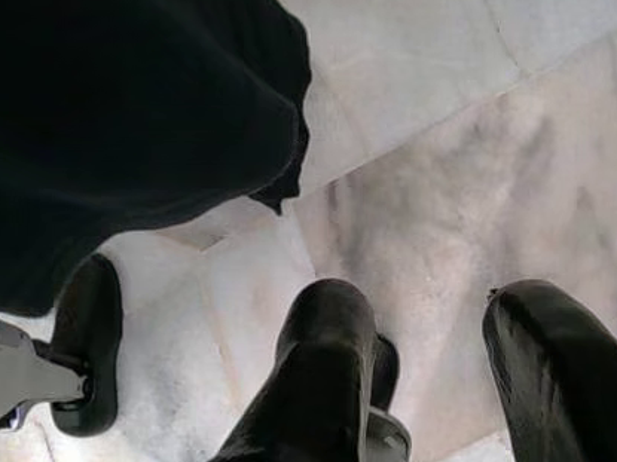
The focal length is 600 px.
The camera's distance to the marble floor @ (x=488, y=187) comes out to 63.5cm.
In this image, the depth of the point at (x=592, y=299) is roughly 61.5cm.
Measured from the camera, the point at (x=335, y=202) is 65.0cm away.
